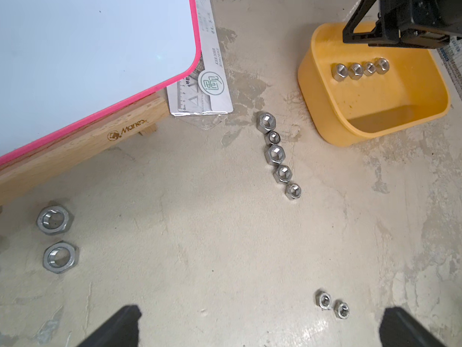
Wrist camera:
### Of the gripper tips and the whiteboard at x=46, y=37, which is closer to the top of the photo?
the whiteboard at x=46, y=37

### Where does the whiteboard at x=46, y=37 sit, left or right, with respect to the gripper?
left

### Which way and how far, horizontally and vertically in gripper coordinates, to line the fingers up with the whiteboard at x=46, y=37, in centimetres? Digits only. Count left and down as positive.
[14.6, -8.9]

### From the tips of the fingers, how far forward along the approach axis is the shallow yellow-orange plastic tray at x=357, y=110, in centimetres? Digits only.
34.5

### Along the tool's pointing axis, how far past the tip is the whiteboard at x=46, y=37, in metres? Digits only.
0.126

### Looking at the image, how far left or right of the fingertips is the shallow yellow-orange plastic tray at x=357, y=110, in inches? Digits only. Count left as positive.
-5.7

